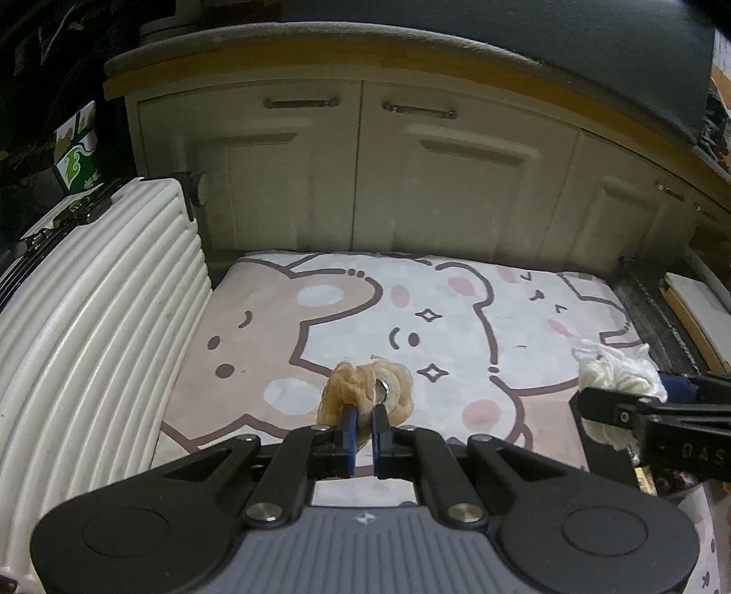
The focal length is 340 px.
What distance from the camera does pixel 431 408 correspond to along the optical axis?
0.365m

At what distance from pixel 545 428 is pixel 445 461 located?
342 mm

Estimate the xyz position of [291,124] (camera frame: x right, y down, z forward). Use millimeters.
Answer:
(-105, -300, 419)

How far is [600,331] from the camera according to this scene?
482 mm

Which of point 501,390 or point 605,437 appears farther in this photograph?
point 501,390

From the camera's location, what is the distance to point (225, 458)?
0.086 meters

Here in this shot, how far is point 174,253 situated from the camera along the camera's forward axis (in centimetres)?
36.6

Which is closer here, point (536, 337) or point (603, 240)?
point (536, 337)

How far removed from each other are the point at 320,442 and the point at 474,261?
1.778ft

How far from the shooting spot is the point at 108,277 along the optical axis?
0.243 metres

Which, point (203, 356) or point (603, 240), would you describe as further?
point (603, 240)

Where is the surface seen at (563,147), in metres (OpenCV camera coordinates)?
(0.324, -0.300, 0.424)

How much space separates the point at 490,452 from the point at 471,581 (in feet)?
0.153

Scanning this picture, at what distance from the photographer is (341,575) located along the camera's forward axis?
0.146 feet

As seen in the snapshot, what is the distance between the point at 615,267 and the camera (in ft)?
1.884

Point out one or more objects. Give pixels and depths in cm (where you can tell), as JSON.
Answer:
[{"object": "bear-print mat", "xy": [256, 329], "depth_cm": 43.7}, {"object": "white ribbed suitcase", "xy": [92, 329], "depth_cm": 22.6}, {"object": "metal ring", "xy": [383, 391]}, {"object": "dark ledge", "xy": [649, 311], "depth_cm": 46.3}, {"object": "yarn", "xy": [617, 370], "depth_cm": 15.0}]

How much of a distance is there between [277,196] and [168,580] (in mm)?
544

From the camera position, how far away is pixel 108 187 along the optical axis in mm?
326
